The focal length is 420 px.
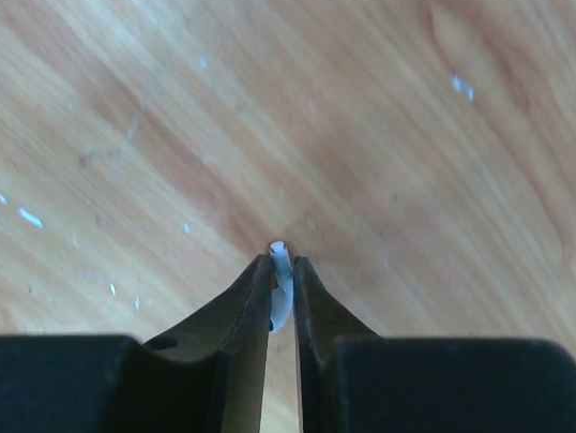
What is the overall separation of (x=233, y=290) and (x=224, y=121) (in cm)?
5.5

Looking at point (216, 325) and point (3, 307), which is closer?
point (216, 325)

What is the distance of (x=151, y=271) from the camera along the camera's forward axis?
6.18 inches

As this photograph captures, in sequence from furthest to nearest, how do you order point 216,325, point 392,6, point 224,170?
point 224,170
point 392,6
point 216,325

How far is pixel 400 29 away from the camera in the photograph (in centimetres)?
12.1

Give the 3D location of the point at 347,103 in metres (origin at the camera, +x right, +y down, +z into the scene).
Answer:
(0.019, -0.035, 0.130)

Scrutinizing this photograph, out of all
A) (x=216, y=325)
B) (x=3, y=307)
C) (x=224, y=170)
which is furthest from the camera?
(x=3, y=307)

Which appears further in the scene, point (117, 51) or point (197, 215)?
point (197, 215)

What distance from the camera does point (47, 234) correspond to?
0.151 meters

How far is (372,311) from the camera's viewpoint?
16.4 cm

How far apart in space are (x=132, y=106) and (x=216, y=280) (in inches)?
2.68

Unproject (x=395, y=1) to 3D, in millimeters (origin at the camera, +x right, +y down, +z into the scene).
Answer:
(31, -62, 118)

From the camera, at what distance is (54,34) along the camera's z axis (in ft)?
0.403

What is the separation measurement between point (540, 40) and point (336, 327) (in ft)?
0.349

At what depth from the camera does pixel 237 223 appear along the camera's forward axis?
14.8 centimetres

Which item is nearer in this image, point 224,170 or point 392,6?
point 392,6

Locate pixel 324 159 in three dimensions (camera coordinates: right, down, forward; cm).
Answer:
(1.2, -1.9, 13.8)

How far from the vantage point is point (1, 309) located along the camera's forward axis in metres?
0.165

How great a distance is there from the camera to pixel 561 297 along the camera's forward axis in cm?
16.0

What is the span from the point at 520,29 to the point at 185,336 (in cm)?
12.5

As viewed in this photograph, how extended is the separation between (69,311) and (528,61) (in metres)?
0.185

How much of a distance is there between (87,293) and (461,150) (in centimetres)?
14.6

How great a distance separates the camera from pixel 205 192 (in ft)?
0.470
